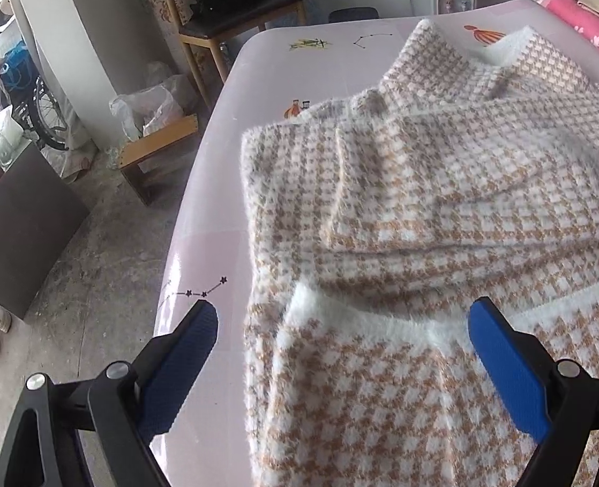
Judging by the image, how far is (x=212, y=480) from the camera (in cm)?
16.7

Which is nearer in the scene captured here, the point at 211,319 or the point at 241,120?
the point at 211,319

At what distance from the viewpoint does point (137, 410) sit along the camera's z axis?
66 mm

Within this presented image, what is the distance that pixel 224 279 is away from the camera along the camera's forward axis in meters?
0.241

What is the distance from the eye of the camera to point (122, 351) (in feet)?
2.590

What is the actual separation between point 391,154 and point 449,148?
1.83 inches

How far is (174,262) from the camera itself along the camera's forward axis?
0.266 meters

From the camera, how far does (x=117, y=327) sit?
2.732 feet

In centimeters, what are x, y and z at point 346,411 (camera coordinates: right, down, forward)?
(2.1, 8.7, 15.3)

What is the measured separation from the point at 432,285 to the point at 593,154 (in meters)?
0.182

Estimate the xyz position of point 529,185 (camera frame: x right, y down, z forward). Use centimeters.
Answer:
(15.7, -3.7, 18.5)

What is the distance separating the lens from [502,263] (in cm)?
17.7

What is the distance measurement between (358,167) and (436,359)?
0.140m

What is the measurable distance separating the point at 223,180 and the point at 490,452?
29.7 cm

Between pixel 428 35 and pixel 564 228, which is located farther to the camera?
pixel 428 35

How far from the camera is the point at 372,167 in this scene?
232 mm

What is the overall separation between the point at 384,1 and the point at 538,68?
1.545 m

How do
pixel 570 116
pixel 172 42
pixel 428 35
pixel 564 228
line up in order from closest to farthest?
pixel 564 228 < pixel 570 116 < pixel 428 35 < pixel 172 42

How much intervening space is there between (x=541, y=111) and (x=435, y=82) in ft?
0.371

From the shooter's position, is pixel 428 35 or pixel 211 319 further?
pixel 428 35

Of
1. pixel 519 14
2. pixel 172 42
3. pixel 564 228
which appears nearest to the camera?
pixel 564 228

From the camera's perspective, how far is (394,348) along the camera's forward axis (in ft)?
0.538

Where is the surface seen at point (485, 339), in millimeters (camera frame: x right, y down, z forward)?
(58, 32, 90)
